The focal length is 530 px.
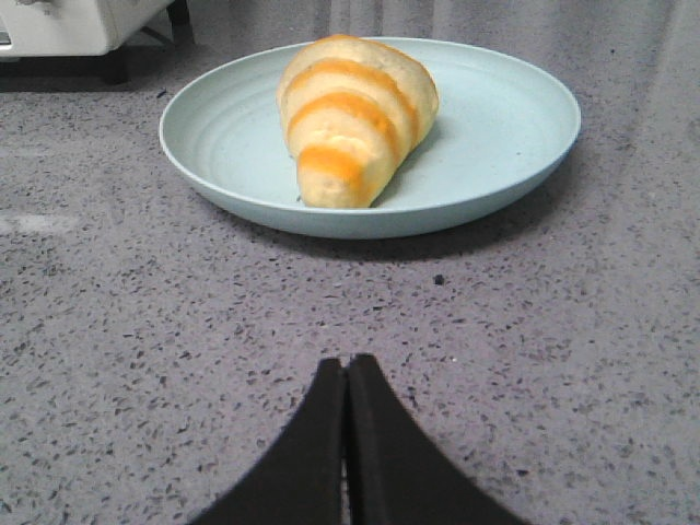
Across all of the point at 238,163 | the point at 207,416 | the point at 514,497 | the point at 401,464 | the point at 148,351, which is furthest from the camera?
the point at 238,163

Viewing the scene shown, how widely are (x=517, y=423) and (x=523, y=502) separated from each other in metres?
0.023

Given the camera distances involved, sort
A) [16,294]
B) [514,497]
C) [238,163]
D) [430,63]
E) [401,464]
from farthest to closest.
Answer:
[430,63]
[238,163]
[16,294]
[514,497]
[401,464]

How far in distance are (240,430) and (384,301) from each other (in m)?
0.068

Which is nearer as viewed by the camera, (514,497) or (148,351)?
(514,497)

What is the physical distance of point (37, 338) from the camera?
18.7 cm

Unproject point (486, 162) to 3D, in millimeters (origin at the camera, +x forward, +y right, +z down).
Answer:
(263, 65, -44)

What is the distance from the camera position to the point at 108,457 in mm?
150

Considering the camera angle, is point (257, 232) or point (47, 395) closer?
point (47, 395)

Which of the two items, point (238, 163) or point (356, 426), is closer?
point (356, 426)

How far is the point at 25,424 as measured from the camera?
0.160m

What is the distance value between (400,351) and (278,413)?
4.4cm

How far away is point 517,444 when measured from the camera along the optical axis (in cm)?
14.9

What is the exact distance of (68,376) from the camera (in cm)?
17.3

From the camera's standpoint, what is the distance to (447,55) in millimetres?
330

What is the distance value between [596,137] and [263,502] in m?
0.277

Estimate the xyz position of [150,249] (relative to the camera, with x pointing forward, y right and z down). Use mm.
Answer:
(224, -85, -1)

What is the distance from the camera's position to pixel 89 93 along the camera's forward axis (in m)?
0.361

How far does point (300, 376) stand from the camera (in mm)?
169

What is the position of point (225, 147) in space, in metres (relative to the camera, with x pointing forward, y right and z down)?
(0.284, -0.068, -0.055)

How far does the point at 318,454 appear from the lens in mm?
77

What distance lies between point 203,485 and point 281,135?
19.7 cm

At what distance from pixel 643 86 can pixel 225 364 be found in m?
0.307
